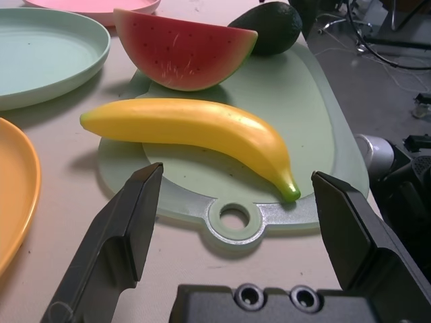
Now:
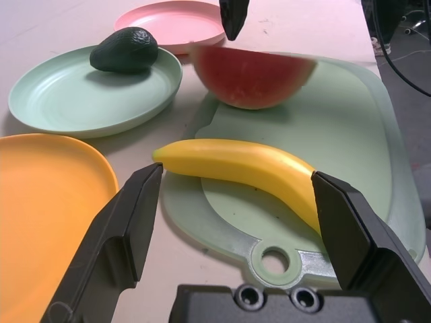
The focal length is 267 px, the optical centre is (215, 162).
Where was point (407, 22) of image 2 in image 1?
[318, 24]
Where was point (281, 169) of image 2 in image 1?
[230, 122]
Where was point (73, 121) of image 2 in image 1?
out of view
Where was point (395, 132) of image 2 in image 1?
[329, 93]
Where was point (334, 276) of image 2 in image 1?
[295, 223]
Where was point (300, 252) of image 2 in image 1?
[258, 205]
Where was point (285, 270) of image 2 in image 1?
[245, 224]
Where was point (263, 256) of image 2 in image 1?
[221, 214]
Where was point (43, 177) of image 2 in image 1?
out of view
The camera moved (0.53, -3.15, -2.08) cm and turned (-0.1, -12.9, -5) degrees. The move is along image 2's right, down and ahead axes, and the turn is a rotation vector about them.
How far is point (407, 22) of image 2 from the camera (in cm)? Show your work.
In image 1: (318, 24)
Lens distortion: small
Without the rotation = (318, 24) rotated by (0.1, 12.9, 5) degrees = (409, 19)
Shift in y = 19 - 22 = -3 px, too small to triangulate
Depth ≈ 258.8 cm
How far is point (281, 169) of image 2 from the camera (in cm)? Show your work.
In image 1: (230, 122)
Lens distortion: small
Without the rotation = (230, 122) rotated by (0.1, 12.9, 5) degrees = (296, 124)
Shift in y = 124 - 169 = -45 px
Pixels from centre = 124 - 162 = -38 px
Depth = (focal length × move down - pixels from centre × move ahead) / shift = (267 × (-3.15) - (-38) × (-2.08)) / (-45) = (-841.05 - 79.04) / (-45) = -920.09 / (-45) = 20.4 cm
